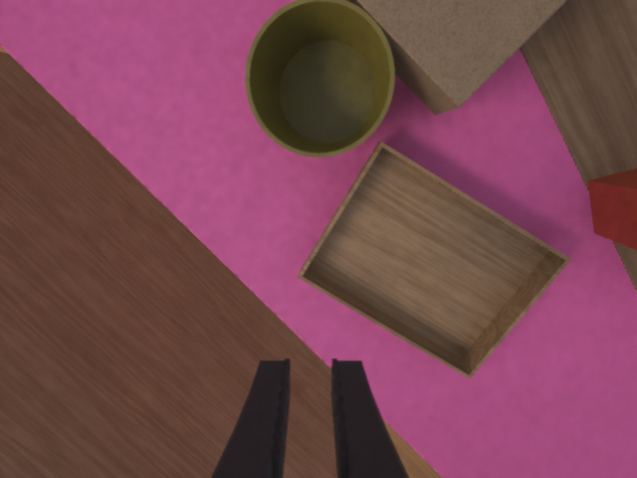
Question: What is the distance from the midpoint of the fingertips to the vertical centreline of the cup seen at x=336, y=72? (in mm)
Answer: ~87 millimeters.

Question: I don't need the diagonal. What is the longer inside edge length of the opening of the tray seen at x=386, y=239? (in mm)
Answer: ~94 millimeters.

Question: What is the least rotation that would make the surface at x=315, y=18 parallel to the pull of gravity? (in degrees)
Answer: ~4 deg.

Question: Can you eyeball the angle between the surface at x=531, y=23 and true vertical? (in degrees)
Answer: ~90 deg.

